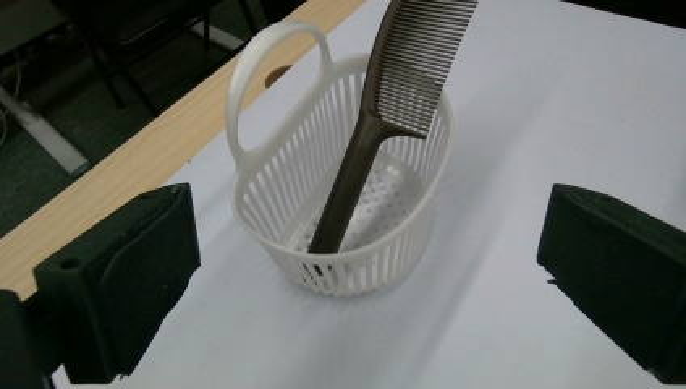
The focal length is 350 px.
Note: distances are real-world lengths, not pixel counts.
Input: I'd like to know the distance between the spot at (104,357) and the spot at (246,33).
Output: ~1689 mm
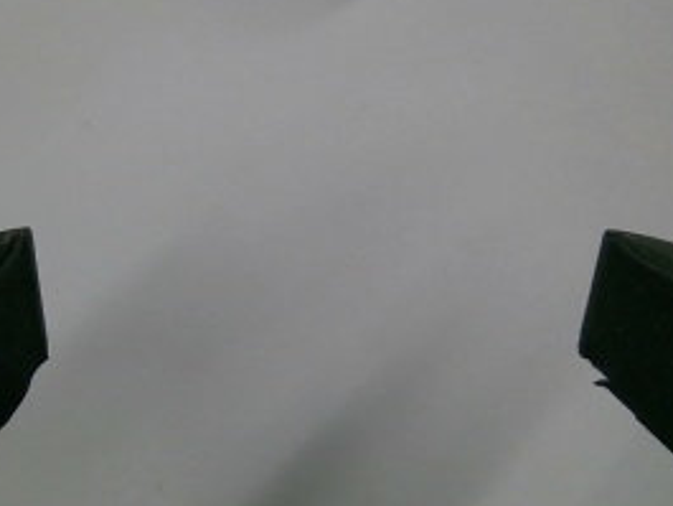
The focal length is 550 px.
Input: I'd like to know the distance between the spot at (77,130) and the spot at (572,392).
Output: ~199 mm
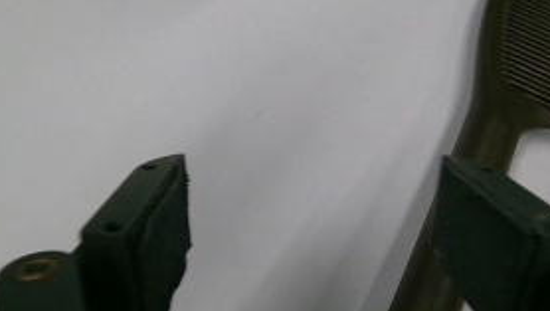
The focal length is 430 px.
Input: I'd like to know the distance between the spot at (82,212) and the spot at (533,38).
Output: ~179 mm
